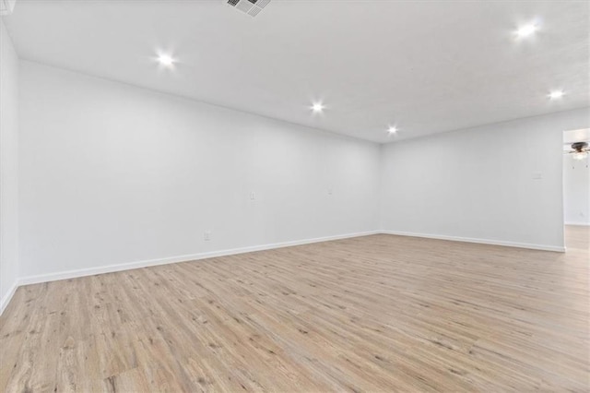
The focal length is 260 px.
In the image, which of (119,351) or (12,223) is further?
(12,223)

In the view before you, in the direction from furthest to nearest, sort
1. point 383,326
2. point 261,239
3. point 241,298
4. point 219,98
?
point 261,239 → point 219,98 → point 241,298 → point 383,326

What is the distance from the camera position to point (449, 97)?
4.29 m

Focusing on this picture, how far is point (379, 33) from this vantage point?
262 cm

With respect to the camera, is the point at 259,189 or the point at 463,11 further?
the point at 259,189

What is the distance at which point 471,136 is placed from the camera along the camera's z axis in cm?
612

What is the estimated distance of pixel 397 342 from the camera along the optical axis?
182 cm

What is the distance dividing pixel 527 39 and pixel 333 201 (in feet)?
14.9

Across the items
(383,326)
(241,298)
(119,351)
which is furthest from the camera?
(241,298)

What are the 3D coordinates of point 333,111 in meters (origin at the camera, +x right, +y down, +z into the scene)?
(0.73, -1.62, 5.03)

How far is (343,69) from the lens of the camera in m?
3.38

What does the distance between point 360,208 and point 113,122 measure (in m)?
5.84

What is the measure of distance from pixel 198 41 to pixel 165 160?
203 centimetres

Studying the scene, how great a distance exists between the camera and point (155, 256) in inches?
157

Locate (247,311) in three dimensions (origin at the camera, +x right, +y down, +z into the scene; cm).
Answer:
(-42, 102, 235)

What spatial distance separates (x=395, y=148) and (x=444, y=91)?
361 cm

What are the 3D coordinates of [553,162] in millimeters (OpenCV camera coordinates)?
(4926, -641, 5035)

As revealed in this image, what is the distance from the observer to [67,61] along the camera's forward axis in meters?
3.18

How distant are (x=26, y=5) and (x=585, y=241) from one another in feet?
32.4

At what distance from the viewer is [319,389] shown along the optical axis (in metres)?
1.37

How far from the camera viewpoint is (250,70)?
11.1 feet

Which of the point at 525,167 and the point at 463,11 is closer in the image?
the point at 463,11

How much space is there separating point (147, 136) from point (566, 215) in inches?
526
